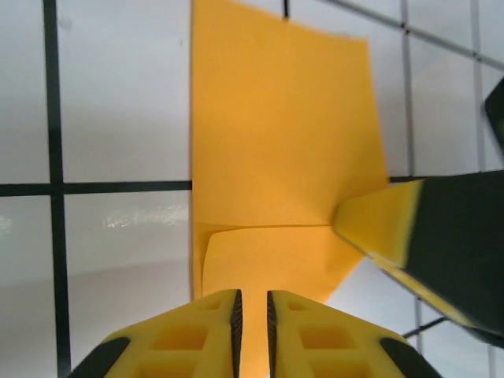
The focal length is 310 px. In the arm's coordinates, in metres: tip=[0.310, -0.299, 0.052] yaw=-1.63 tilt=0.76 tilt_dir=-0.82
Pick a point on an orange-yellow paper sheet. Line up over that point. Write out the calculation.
Orange-yellow paper sheet: pixel (287, 142)
Spot straight below the gripper: (201, 279)
Gap right in the image ≈ 0.043 m
Gap up in the image ≈ 0.062 m
Image right, in the arm's axes = (cos(yaw), sin(yaw)) = (cos(-1.63), sin(-1.63)) = (-0.059, -0.998)
Image up, in the arm's axes = (-sin(yaw), cos(yaw)) = (0.998, -0.059)
Move = gap right × image right + gap up × image up = 0.043 × (-0.059, -0.998) + 0.062 × (0.998, -0.059) = (0.059, -0.047) m
Target = tip + move = (0.310, -0.299) + (0.059, -0.047) = (0.369, -0.346) m
Distance to move = √(0.059² + (-0.047)²) = 0.075 m
Lined up before moving (within 0.02 m)? 0.075 ≥ 0.02, so no
